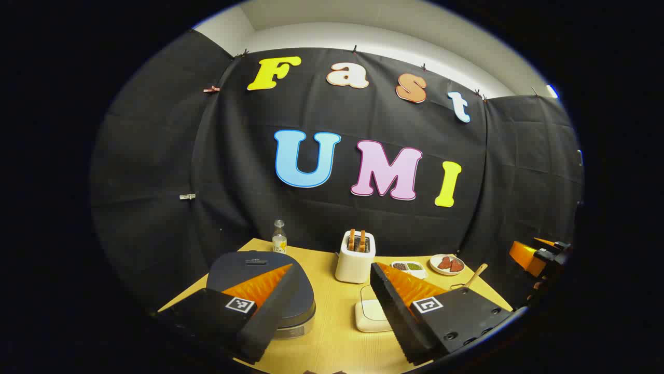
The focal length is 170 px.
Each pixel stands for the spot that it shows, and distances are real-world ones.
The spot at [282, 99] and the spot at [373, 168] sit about 62.2 cm from each other.
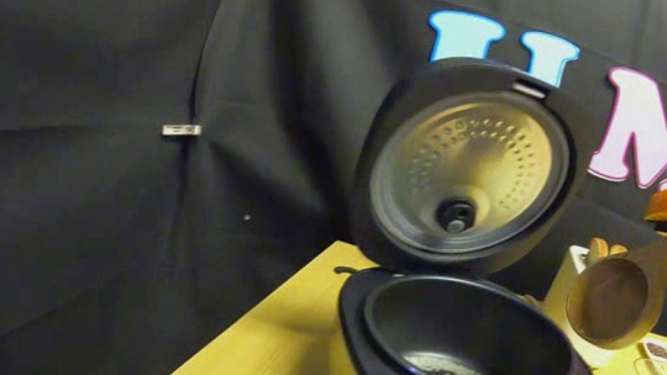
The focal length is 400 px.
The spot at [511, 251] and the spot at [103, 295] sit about 76.9 cm from each other.
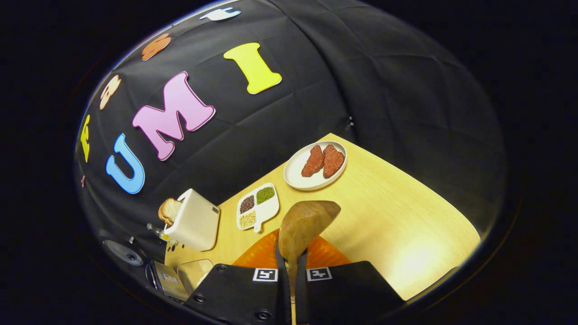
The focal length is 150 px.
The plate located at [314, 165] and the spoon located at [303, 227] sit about 35.5 cm from each other.
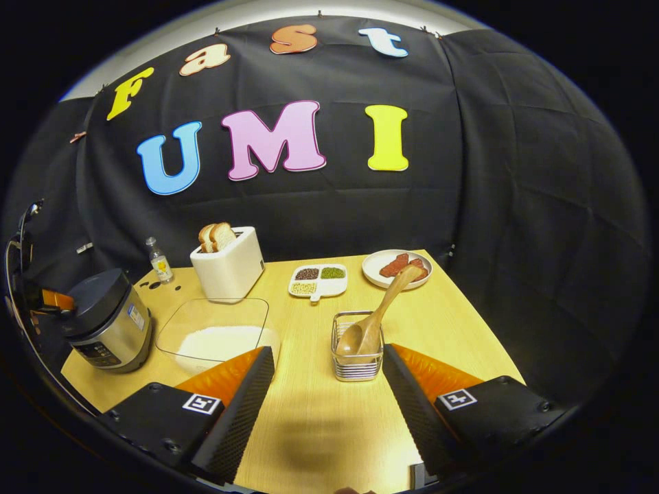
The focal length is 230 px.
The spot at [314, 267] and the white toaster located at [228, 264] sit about 26.8 cm from each other.
